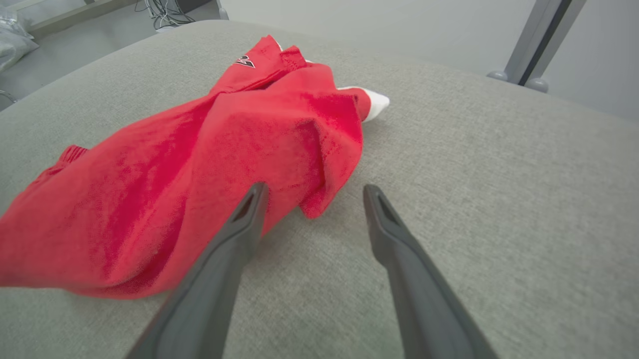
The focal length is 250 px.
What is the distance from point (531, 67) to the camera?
0.422 m

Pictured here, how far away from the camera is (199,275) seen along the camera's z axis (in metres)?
0.064

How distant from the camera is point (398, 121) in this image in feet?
0.637

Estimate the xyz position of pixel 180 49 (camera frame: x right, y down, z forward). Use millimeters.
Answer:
(-201, -188, 352)

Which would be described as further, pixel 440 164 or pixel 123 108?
pixel 123 108

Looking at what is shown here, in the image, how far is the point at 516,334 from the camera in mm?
100

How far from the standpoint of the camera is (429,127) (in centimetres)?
18.8

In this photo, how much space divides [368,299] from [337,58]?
26.6cm

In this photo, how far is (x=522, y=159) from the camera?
6.33 inches

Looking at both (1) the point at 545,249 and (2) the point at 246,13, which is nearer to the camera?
(1) the point at 545,249

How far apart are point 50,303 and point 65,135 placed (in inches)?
7.42

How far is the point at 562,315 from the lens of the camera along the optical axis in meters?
0.101

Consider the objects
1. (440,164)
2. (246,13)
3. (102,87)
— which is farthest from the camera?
(246,13)

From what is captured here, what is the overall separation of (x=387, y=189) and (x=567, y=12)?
1.563 feet

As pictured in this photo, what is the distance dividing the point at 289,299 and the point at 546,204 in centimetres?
15.6

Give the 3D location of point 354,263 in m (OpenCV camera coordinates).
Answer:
(0.019, 0.045, 0.126)

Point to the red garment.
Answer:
[200, 175]

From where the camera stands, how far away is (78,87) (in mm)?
315
